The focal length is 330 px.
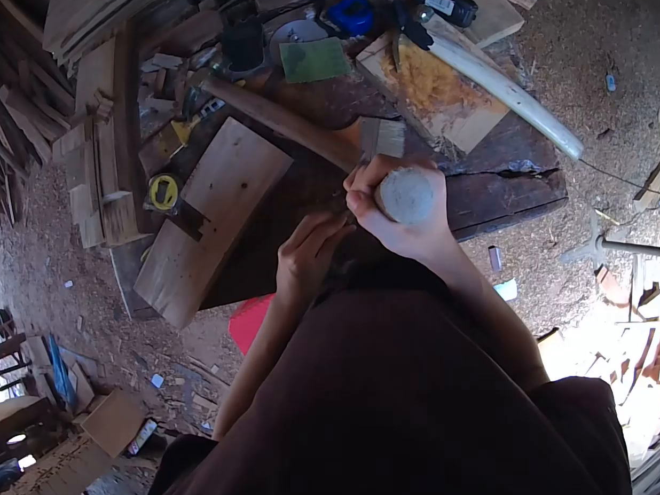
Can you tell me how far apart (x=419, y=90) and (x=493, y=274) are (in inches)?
43.95

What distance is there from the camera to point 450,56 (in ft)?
1.216

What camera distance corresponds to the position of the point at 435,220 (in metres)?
0.245

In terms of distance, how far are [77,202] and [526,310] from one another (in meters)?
1.604

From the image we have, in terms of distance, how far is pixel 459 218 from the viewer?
1.468 feet

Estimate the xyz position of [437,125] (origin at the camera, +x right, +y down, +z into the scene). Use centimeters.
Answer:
(14.6, -16.6, 40.7)

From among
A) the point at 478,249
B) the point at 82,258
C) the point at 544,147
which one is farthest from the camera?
the point at 82,258

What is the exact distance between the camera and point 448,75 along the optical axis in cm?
39.7

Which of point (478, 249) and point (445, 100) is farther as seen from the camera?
point (478, 249)

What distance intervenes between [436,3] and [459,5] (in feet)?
0.123

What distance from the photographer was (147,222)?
0.493m

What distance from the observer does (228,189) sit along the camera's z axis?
448 mm

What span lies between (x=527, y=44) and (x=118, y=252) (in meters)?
1.767

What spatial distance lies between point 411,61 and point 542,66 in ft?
4.359

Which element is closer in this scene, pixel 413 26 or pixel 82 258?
pixel 413 26

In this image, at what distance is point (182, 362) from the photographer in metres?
1.489

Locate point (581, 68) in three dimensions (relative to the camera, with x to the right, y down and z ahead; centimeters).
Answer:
(130.4, -91.0, 111.9)

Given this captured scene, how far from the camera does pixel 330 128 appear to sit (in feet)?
1.459

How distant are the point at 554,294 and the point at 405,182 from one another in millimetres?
1490

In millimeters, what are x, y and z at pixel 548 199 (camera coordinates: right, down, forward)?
(345, -73, 428)

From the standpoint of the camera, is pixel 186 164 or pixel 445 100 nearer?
pixel 445 100

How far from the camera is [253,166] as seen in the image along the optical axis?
441 mm

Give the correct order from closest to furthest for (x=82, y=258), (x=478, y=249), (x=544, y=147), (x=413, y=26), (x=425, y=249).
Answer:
(x=425, y=249) → (x=413, y=26) → (x=544, y=147) → (x=478, y=249) → (x=82, y=258)
